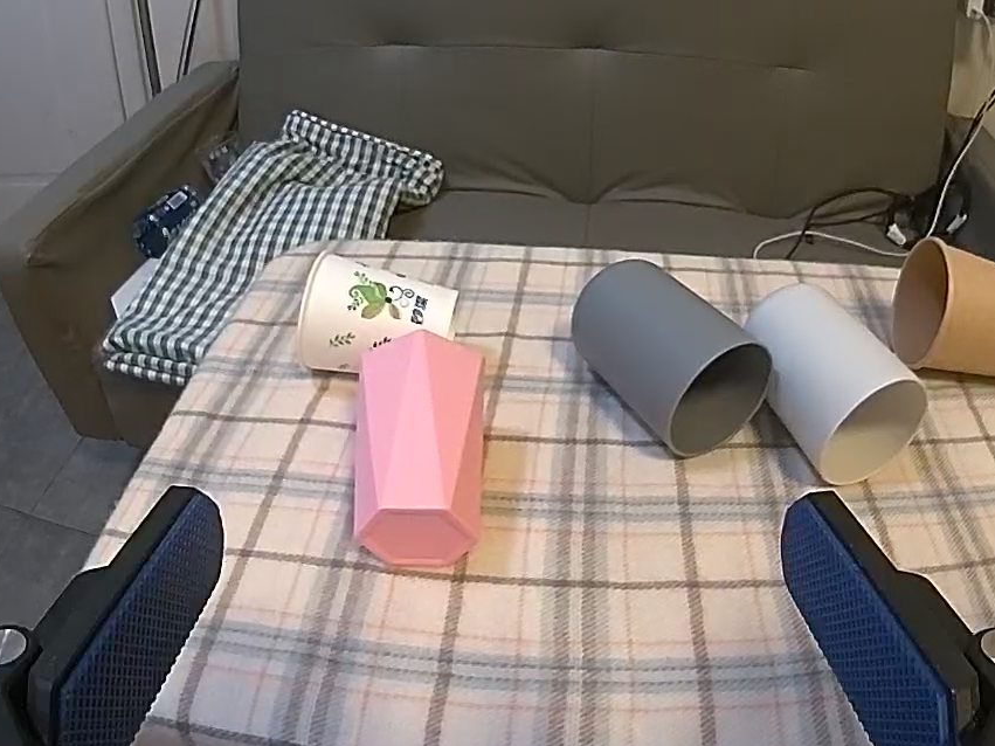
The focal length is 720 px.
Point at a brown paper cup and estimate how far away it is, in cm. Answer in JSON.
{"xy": [971, 315], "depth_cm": 36.3}
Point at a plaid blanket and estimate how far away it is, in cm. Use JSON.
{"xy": [322, 178], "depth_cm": 97.8}
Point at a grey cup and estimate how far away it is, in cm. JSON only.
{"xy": [685, 368], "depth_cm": 32.5}
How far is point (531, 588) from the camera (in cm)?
28.9
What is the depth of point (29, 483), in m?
0.94
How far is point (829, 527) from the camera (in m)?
0.09
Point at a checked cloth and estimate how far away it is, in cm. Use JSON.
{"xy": [614, 658], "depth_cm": 25.9}
